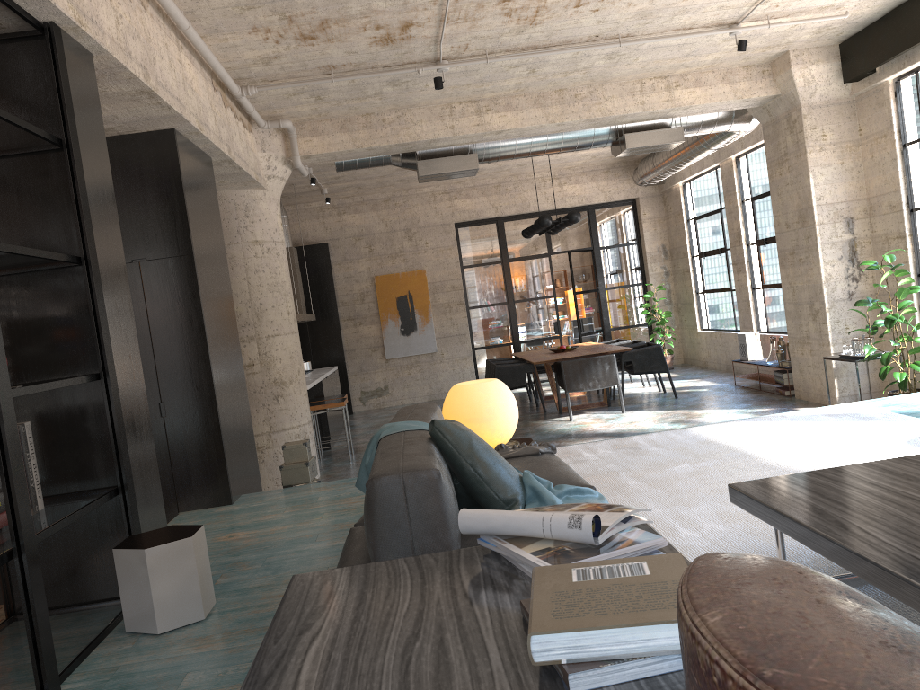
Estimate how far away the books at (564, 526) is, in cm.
171.1
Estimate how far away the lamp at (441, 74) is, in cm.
675.9
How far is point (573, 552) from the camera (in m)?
1.635
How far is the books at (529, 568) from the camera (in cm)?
164.3
